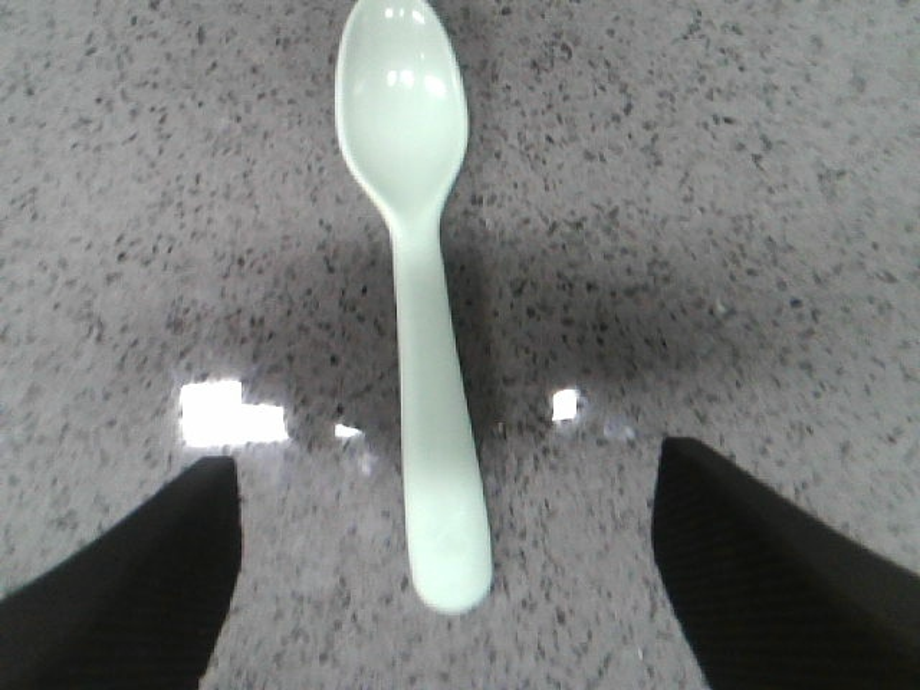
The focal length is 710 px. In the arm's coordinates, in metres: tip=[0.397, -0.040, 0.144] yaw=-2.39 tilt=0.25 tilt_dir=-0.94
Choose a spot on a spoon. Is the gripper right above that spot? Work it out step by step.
Spoon: pixel (400, 104)
Going straight down, the gripper lands at: (433, 401)
Error right in the image ≈ -0.008 m
Error up in the image ≈ 0.073 m
Image right, in the arm's axes = (cos(yaw), sin(yaw)) = (cos(-2.39), sin(-2.39)) = (-0.731, -0.683)
Image up, in the arm's axes = (-sin(yaw), cos(yaw)) = (0.683, -0.731)
Move = error right × image right + error up × image up = -0.008 × (-0.731, -0.683) + 0.073 × (0.683, -0.731) = (0.056, -0.048) m
New position = tip + move = (0.397, -0.040) + (0.056, -0.048) = (0.453, -0.088) m
Distance to move = √(0.056² + (-0.048)²) = 0.074 m
Lined up (within 0.02 m)? 0.074 ≥ 0.02, so no
